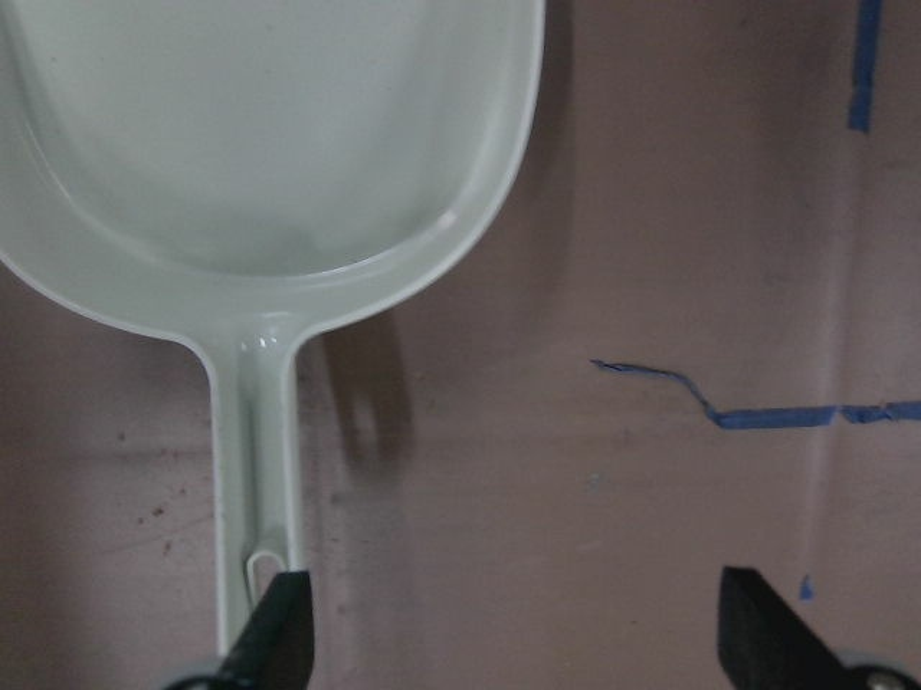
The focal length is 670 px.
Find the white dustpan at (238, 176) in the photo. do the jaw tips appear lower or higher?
lower

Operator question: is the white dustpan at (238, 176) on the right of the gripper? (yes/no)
no

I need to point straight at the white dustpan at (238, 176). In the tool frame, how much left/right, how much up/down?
left by 11.0 centimeters; up by 11.6 centimeters

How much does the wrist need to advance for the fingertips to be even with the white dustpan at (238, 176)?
14.4 centimeters

